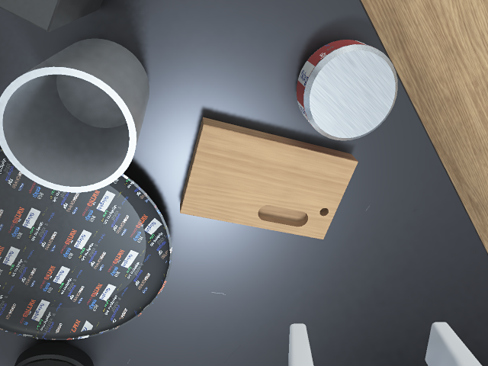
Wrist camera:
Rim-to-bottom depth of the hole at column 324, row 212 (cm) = 0.9
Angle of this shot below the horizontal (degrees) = 62
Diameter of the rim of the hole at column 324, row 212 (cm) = 1.0
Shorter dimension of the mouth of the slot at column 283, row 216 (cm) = 1.9
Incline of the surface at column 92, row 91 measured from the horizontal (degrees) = 0
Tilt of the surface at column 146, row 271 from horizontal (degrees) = 26
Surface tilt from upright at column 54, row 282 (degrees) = 90
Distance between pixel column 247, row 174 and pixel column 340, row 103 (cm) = 10.8
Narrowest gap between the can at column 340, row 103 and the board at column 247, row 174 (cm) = 1.9
